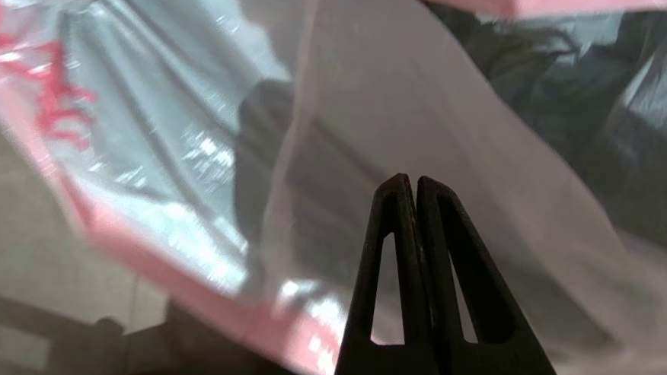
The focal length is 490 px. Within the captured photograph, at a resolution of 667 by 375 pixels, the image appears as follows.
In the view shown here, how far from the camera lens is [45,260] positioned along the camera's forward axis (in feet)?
1.834

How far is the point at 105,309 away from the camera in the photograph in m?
0.572

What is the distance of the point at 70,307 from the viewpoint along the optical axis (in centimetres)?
58.1

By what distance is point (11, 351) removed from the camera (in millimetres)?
634

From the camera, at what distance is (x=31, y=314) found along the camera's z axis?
59.8 centimetres

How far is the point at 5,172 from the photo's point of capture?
520mm

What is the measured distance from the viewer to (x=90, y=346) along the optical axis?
60.2cm

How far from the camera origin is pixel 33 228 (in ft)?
1.784
